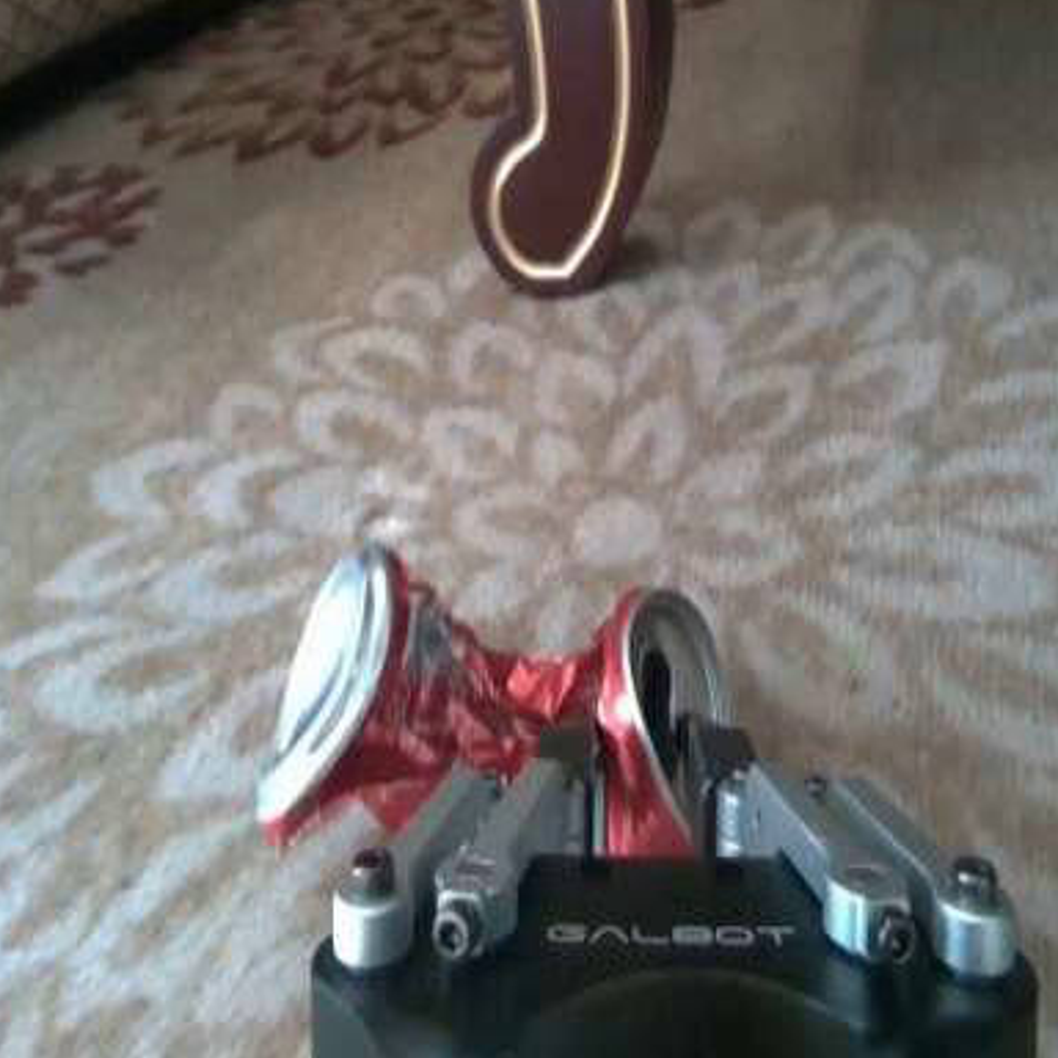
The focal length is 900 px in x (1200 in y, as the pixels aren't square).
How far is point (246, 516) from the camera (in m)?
0.339
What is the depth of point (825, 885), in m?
0.132
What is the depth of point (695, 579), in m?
0.290
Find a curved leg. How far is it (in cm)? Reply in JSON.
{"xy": [568, 50], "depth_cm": 38.7}
